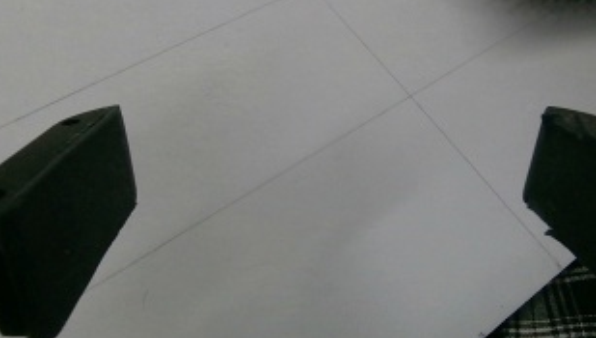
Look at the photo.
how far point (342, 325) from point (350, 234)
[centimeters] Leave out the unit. 3.8
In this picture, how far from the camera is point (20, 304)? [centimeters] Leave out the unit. 6.2
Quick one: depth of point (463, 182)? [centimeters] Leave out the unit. 19.9
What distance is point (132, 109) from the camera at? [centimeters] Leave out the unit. 20.5
